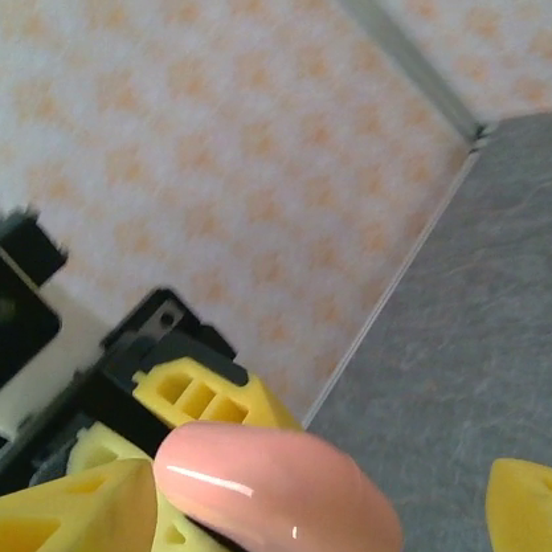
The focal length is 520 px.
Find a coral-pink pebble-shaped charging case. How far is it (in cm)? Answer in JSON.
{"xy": [281, 493], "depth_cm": 10.2}
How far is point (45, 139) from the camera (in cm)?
63.2
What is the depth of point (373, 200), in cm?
85.4
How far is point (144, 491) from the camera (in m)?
0.087
